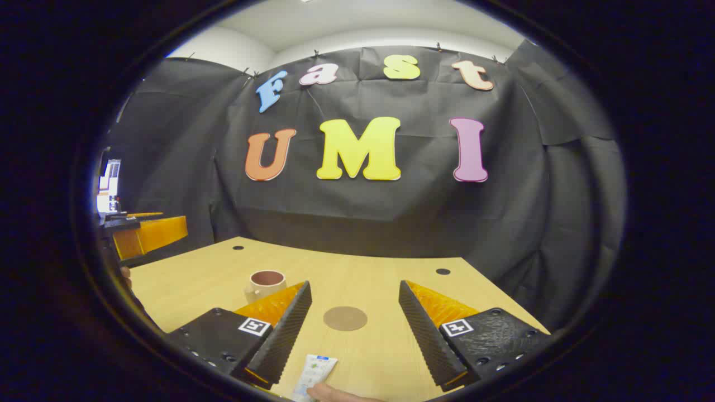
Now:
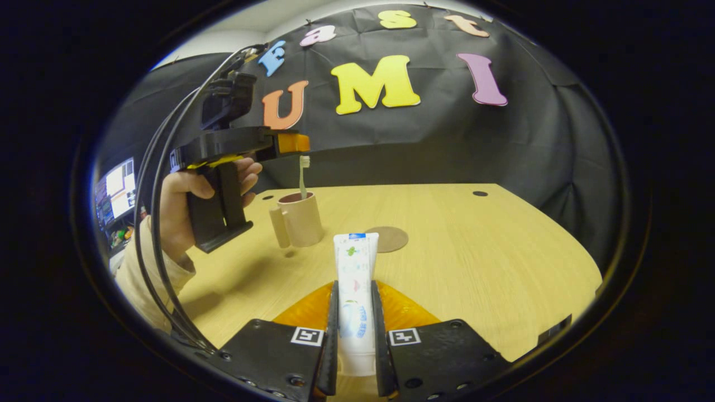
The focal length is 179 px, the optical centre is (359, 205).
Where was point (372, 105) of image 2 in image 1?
[352, 174]
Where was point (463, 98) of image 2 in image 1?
[444, 175]
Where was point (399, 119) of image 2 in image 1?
[376, 193]
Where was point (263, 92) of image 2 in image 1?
[251, 130]
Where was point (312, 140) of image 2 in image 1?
[288, 200]
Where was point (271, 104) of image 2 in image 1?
[255, 147]
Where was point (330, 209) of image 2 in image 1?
[298, 278]
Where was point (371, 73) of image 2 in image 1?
[358, 137]
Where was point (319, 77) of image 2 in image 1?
[307, 130]
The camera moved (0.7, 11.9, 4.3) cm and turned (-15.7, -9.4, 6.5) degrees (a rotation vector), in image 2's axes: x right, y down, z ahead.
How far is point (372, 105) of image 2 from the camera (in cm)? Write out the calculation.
Match in image 1: (352, 174)
Lens distortion: too large to triangulate
Depth ~ 62.5 cm
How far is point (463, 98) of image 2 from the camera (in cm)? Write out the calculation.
Match in image 1: (444, 175)
Lens distortion: too large to triangulate
Depth ~ 45.6 cm
